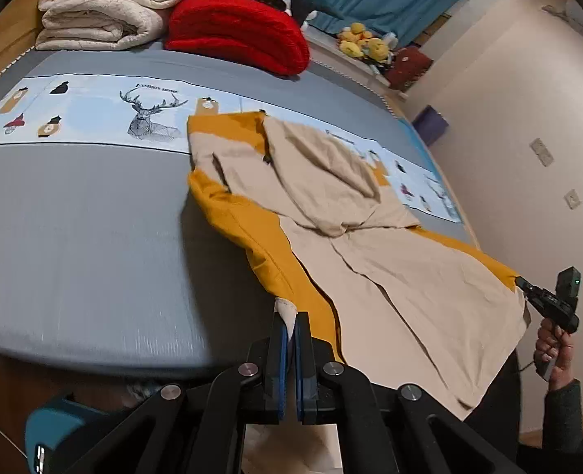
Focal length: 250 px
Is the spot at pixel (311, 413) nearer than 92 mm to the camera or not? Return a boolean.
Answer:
True
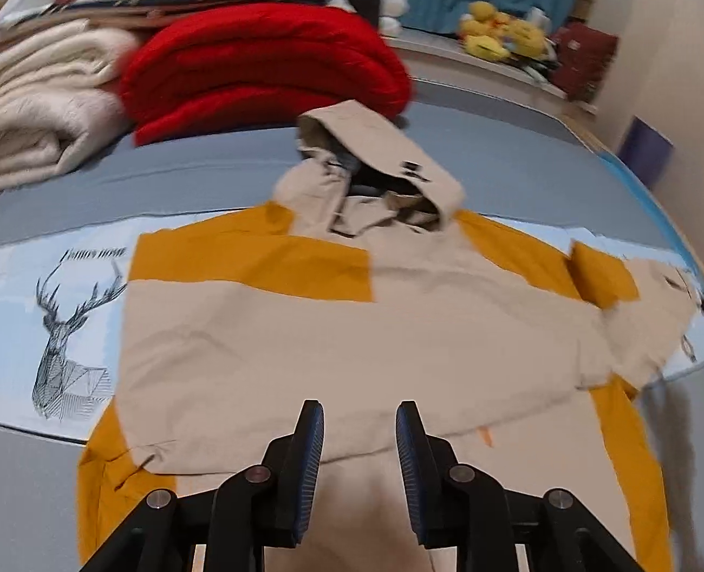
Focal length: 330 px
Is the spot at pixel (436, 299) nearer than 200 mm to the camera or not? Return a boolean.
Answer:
False
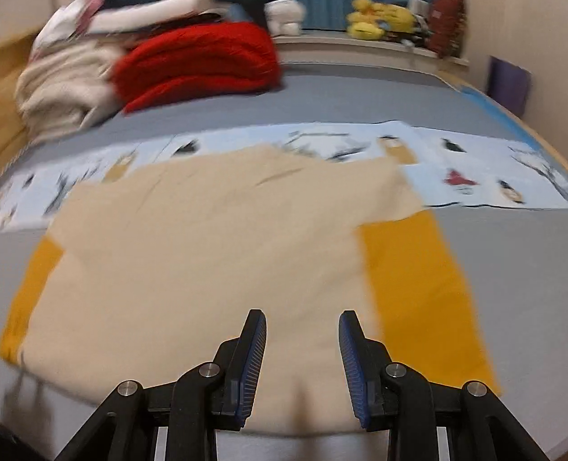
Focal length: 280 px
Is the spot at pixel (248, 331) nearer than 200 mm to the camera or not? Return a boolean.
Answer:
True
